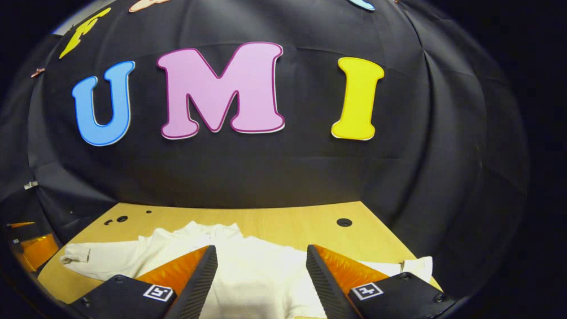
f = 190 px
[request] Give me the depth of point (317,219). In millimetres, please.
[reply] Maybe 577 mm.
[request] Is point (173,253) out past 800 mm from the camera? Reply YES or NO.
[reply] NO.
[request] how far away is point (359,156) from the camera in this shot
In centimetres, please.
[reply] It's 60.6 cm away.
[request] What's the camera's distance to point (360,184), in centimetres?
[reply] The depth is 66.1 cm.
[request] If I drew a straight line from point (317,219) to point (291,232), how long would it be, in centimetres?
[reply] I'd say 11.6 cm.
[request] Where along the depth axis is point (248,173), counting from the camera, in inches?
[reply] I'd say 22.8 in.
